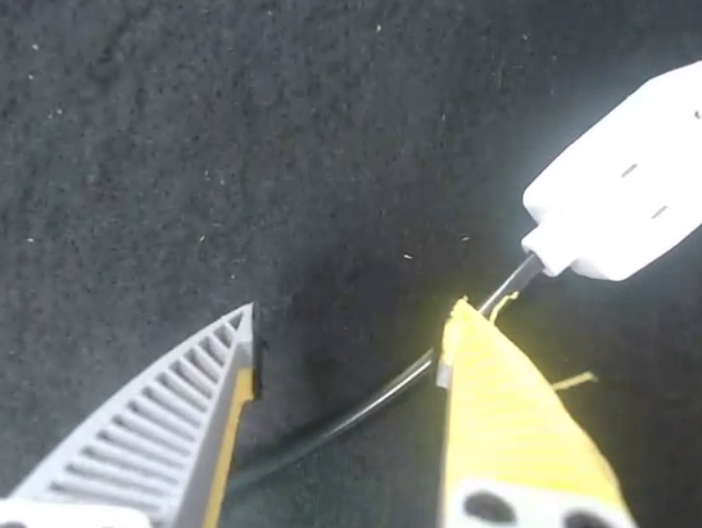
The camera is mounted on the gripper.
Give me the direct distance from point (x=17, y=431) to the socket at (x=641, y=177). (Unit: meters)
around 0.157m
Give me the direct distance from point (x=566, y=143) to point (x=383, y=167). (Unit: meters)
around 0.047m
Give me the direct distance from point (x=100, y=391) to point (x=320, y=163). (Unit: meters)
around 0.078m
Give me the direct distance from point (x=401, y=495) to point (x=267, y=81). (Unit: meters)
around 0.109m
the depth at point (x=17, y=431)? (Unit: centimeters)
around 14.0cm
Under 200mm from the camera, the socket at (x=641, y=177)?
yes
